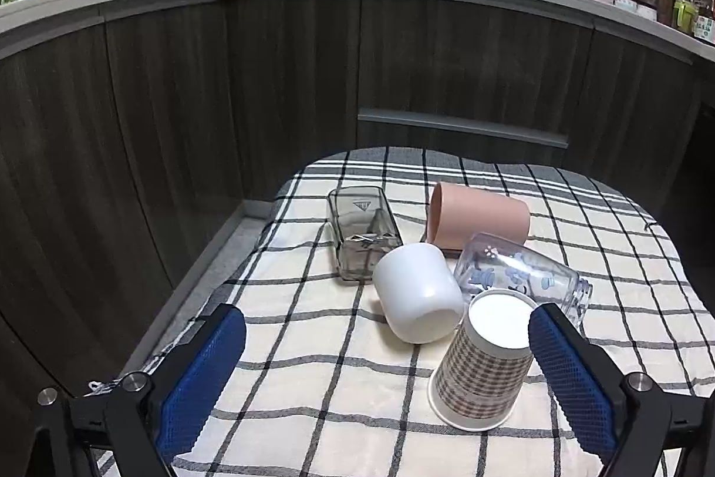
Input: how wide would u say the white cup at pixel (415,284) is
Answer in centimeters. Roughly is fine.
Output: 6cm or so.
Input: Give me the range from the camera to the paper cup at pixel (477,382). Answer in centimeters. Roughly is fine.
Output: Looks like 20cm.
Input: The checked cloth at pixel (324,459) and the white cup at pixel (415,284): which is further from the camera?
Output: It's the white cup.
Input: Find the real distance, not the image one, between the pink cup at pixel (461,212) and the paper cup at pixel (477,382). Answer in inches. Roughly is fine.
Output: About 8in apart.
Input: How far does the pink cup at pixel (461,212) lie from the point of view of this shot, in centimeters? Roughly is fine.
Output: About 37cm.
